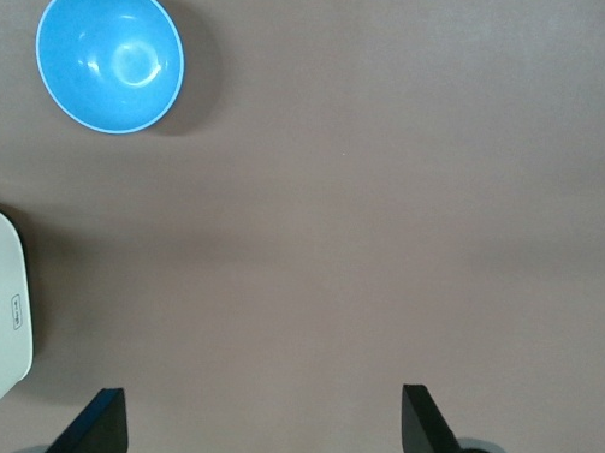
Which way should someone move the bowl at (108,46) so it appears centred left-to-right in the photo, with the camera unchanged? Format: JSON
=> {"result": "right"}
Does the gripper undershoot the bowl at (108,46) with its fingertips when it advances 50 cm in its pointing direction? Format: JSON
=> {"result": false}
